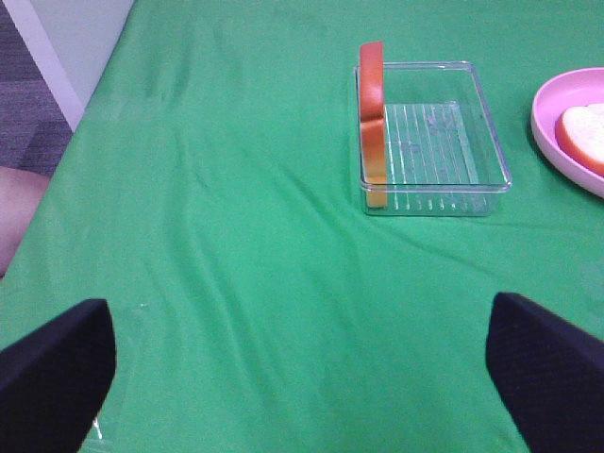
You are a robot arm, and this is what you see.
Measured from the camera, the farther of the surface at (13, 327) and the surface at (460, 93) is the surface at (460, 93).
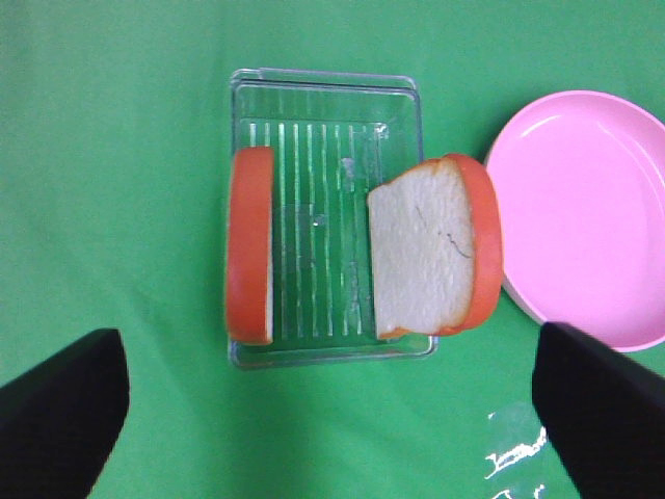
Measured from the camera, the farther of the surface at (420, 74) and the surface at (626, 438) is the surface at (420, 74).
